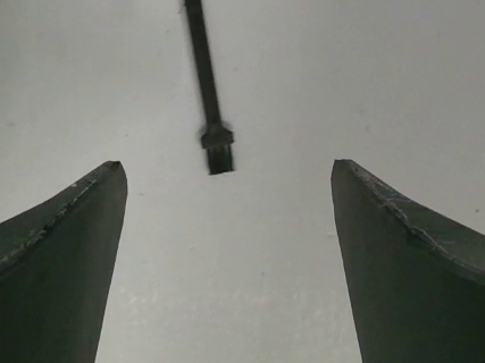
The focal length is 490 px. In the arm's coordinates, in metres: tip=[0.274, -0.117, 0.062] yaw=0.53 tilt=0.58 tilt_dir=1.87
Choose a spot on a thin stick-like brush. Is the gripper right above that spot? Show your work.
Thin stick-like brush: at (216, 138)
Going straight down, the gripper lands at: (208, 118)
Gap right in the image ≈ 0.003 m
Gap up in the image ≈ -0.009 m
Image right, in the arm's axes = (cos(yaw), sin(yaw)) = (cos(0.53), sin(0.53)) = (0.863, 0.506)
Image up, in the arm's axes = (-sin(yaw), cos(yaw)) = (-0.506, 0.863)
Move = gap right × image right + gap up × image up = 0.003 × (0.863, 0.506) + (-0.009) × (-0.506, 0.863) = (0.007, -0.006) m
Target = tip + move = (0.274, -0.117) + (0.007, -0.006) = (0.281, -0.123) m
Length of the move = √(0.007² + (-0.006)²) = 0.009 m
Lined up (within 0.02 m)? 0.009 < 0.02, so yes
